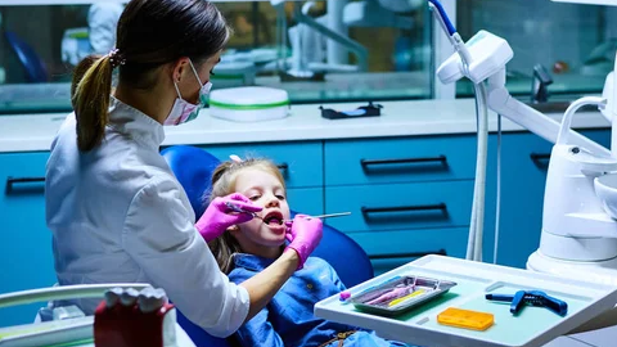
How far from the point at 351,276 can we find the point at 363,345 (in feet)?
1.17

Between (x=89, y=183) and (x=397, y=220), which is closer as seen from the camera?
(x=89, y=183)

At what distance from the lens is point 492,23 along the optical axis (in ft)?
13.3

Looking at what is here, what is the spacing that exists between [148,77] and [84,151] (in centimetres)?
19

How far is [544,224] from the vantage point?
250cm

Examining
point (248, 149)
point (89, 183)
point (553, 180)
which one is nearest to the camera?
point (89, 183)

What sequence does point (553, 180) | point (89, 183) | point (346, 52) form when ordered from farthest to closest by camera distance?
point (346, 52)
point (553, 180)
point (89, 183)

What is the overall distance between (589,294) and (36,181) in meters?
1.92

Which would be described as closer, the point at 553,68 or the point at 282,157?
the point at 282,157

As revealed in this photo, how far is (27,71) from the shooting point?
3825 millimetres

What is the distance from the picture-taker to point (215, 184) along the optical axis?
254 cm

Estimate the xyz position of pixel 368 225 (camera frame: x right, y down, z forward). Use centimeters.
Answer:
(20, 17, 345)

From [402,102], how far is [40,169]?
140 centimetres

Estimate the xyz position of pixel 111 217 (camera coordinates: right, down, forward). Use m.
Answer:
(-0.35, 0.08, 1.86)

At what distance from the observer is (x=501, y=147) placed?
3.45m

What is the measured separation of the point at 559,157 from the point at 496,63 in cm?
27

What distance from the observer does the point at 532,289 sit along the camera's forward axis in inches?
77.4

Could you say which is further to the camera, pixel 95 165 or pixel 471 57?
pixel 471 57

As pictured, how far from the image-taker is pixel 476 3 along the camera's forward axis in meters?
4.03

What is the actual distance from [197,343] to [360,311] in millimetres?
498

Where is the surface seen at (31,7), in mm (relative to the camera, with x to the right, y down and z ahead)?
(-1010, -607, 3787)

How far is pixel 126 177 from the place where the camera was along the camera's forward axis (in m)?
1.85

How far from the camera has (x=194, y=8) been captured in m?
1.93
